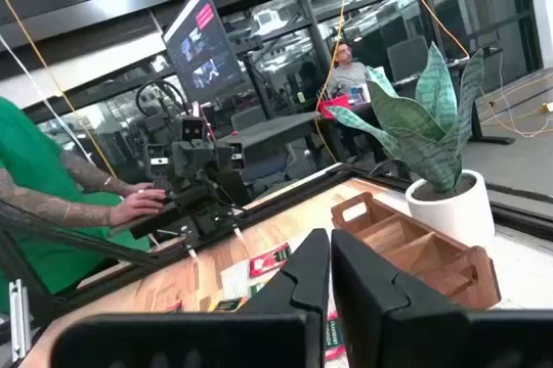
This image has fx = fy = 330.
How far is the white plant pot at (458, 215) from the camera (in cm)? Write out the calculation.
True size ≈ 8.3 cm
Opposite edges: (418, 219), (489, 204)
Size in the image = √((489 - 418)² + (219 - 204)²) = 73 px
Distance from the camera = focal length · true size / size in the image = 330 · 8.3 / 73 = 37.5 cm
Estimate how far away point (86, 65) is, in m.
3.363
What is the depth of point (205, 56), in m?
1.222
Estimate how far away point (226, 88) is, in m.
1.191
